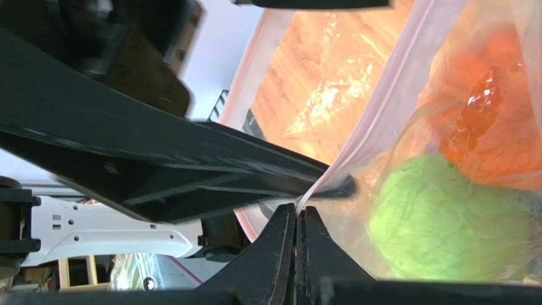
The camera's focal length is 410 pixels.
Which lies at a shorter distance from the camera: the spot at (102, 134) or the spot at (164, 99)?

the spot at (102, 134)

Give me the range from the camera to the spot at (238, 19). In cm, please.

71.1 cm

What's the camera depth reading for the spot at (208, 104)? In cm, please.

84.4 cm

